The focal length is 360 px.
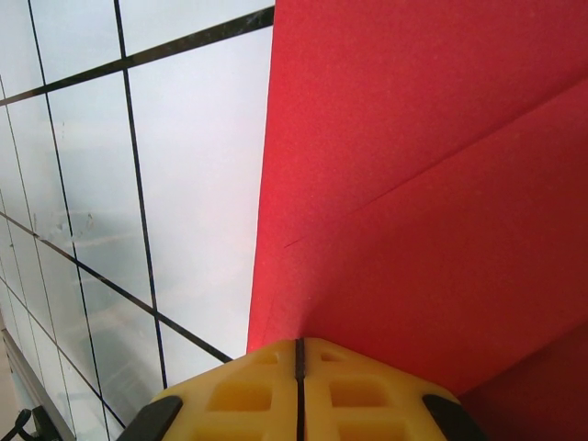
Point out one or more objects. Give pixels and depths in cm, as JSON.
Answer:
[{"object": "creased paper", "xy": [413, 184], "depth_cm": 6.4}]

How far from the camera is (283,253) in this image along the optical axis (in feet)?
0.299

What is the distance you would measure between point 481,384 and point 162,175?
0.112 metres

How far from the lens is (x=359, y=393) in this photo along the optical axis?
0.231 ft

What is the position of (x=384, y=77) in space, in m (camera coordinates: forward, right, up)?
(0.063, 0.016, 0.026)

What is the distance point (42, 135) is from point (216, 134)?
0.577 feet

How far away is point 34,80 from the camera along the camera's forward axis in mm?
205

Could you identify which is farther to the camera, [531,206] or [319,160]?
[319,160]

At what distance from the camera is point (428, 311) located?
0.067 meters

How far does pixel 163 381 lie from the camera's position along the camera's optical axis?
16.5cm

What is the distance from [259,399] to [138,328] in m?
0.124

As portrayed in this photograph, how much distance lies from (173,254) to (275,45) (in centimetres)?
8.4

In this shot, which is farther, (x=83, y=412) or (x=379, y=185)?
(x=83, y=412)

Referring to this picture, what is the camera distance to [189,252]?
0.412ft

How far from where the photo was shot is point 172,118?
0.116 m

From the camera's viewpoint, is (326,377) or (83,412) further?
(83,412)

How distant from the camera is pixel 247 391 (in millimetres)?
70

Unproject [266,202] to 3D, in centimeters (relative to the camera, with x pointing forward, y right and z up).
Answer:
(9.2, -0.7, 0.6)
